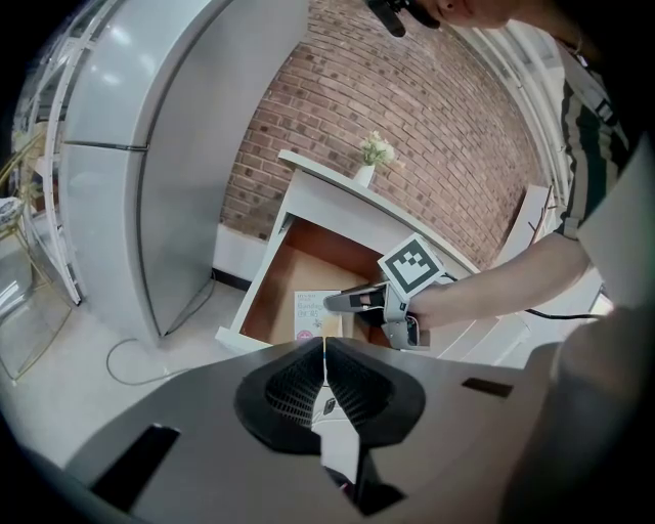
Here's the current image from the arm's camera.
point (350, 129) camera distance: 0.64 m.
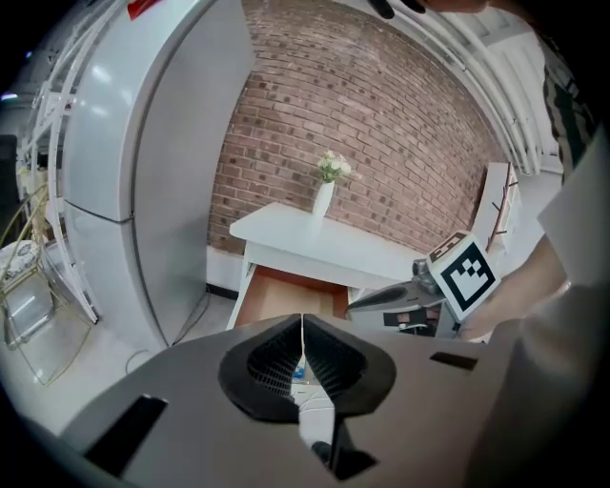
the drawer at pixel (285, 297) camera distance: 0.45 m.
